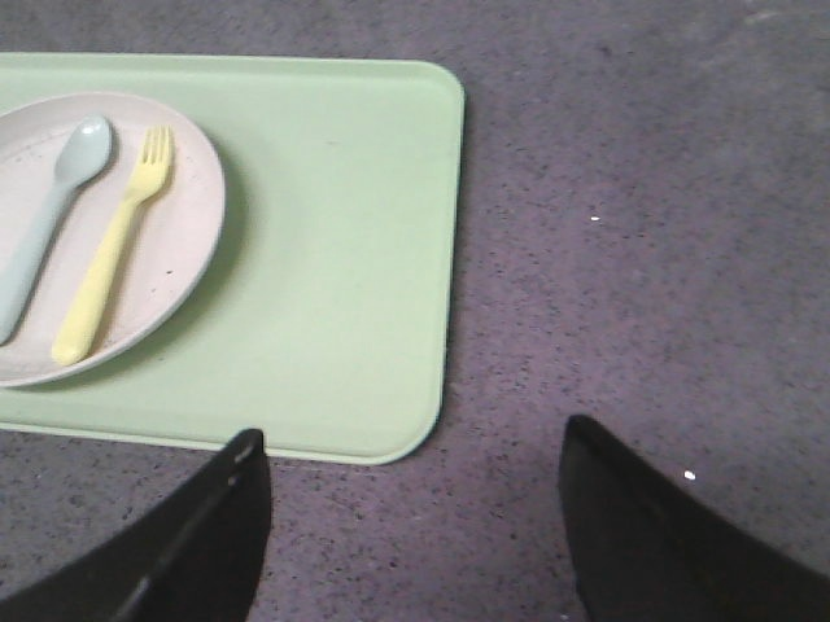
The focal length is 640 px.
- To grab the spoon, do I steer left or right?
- left
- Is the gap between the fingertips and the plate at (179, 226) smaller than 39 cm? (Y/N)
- Y
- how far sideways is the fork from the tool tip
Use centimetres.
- left: 17.7 cm
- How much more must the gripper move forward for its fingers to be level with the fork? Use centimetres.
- 20.8 cm
